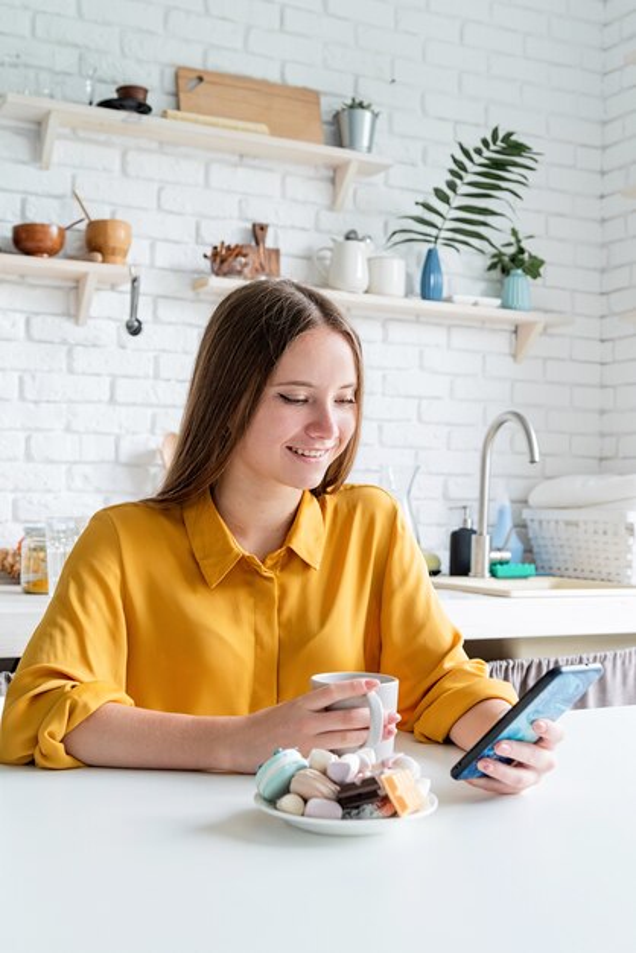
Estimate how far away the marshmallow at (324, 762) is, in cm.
105.7
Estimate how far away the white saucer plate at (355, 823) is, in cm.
98.7
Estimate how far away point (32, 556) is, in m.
2.699
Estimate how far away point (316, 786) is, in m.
1.017
